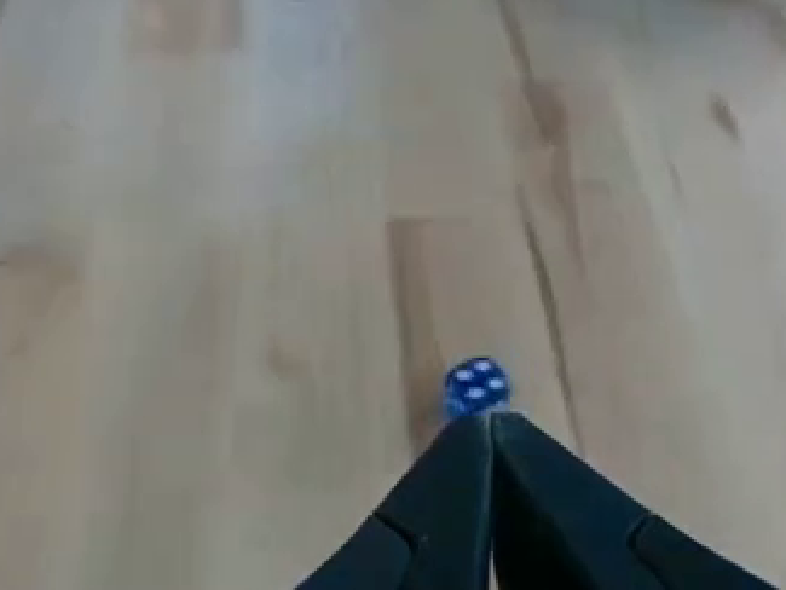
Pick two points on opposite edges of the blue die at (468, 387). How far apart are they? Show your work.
True size: about 1.8 cm
Edges: (442, 392), (509, 380)
Size in the image = sqrt((509 - 442)^2 + (392 - 380)^2) = 68 px
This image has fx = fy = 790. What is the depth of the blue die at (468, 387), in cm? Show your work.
Distance from the camera = focal length * true size / size in the image = 790 * 1.8 / 68 = 20.9 cm
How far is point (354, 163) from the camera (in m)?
0.26
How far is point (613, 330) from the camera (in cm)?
23.1
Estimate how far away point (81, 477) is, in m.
0.19
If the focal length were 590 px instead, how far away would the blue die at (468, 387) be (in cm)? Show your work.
Distance from the camera = focal length * true size / size in the image = 590 * 1.8 / 68 = 15.6 cm
